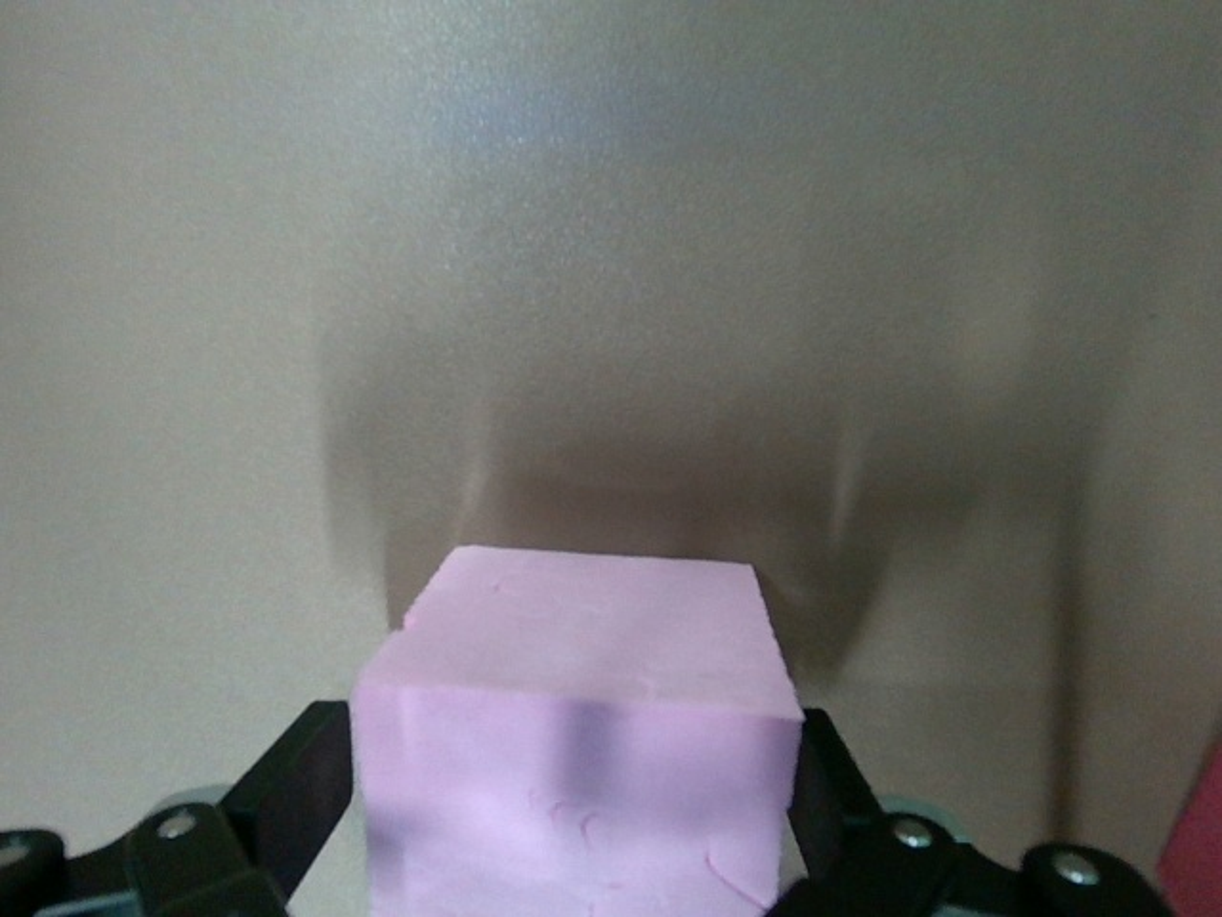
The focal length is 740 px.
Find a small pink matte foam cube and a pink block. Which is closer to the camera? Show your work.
Small pink matte foam cube: at (579, 721), depth ≈ 10.8 cm
Pink block: at (1190, 868), depth ≈ 15.5 cm
Comparison: 10.8 < 15.5
Closer to the camera: small pink matte foam cube
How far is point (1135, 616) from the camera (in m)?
0.152
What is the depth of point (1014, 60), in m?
0.131
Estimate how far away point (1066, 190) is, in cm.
13.5
